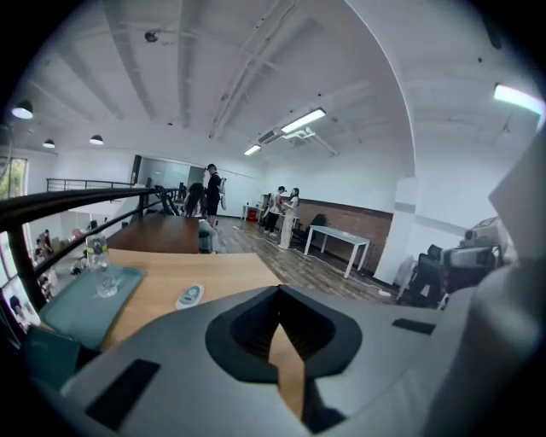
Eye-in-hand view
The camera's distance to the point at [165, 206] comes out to 1.41 m.
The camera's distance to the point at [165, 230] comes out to 0.83 m.
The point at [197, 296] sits 0.33 m from the camera.
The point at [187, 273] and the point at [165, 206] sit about 1.54 m from each other.
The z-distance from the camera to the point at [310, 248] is 3.57 m.
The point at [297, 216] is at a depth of 4.28 m.
